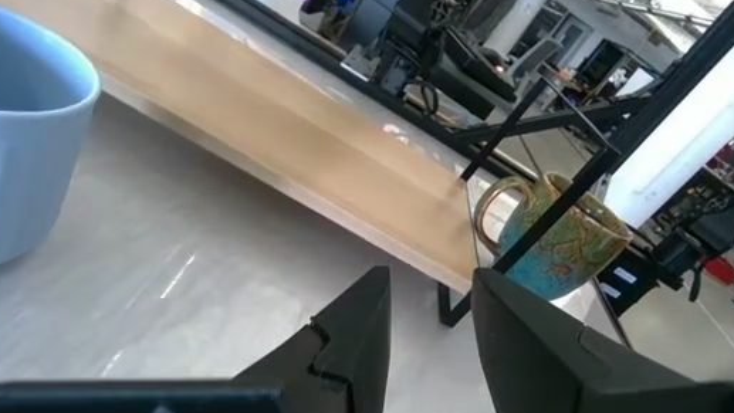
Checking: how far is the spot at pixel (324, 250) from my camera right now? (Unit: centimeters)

33.1 cm

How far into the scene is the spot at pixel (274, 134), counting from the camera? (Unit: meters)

0.359 m

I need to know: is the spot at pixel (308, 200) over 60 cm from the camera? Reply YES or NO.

NO

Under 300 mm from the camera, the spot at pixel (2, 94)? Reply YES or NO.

YES

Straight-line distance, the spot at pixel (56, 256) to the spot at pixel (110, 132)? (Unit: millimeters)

111 mm

